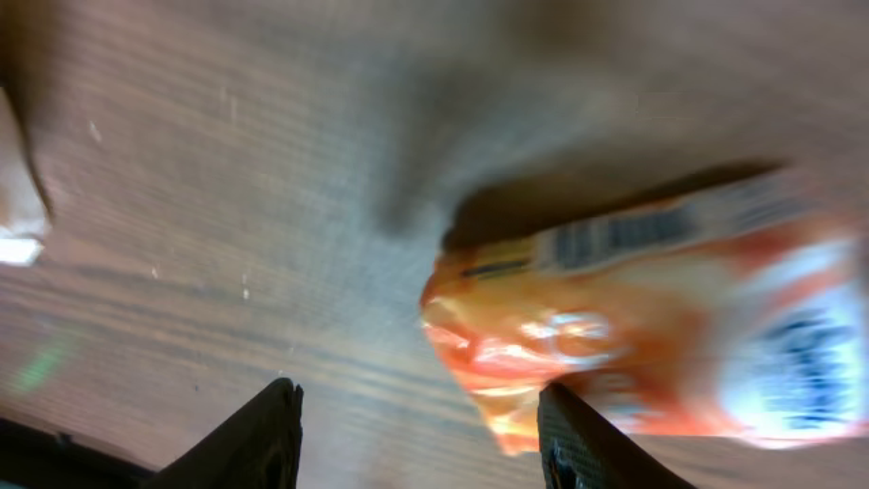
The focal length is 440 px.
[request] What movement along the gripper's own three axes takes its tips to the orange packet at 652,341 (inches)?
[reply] 1.7 right, 0.8 up, 0.1 back
